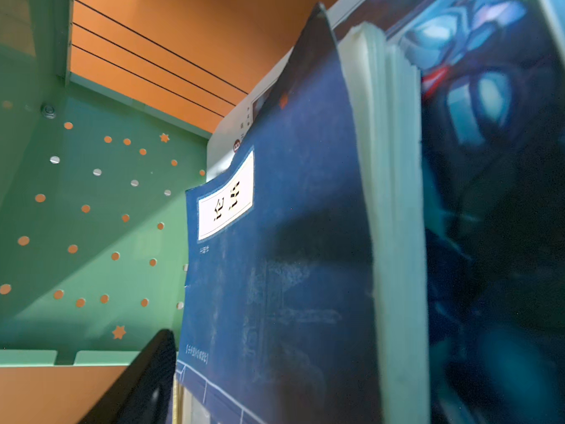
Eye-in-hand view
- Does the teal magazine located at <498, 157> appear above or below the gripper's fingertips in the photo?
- above
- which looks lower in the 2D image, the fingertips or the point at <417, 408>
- the point at <417, 408>
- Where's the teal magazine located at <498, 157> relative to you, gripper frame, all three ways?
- 6.7 cm right, 5.8 cm up, 1.1 cm forward
